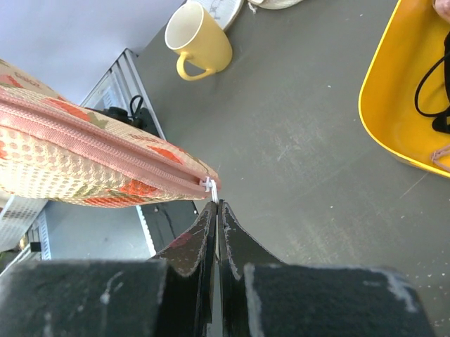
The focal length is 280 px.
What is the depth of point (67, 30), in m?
0.612
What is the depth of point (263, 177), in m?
0.420
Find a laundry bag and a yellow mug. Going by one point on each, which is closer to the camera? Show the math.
Laundry bag: pixel (66, 152), depth ≈ 11.4 cm
Yellow mug: pixel (195, 43), depth ≈ 42.3 cm
Comparison: 11.4 < 42.3
Answer: laundry bag
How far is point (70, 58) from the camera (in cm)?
66.5
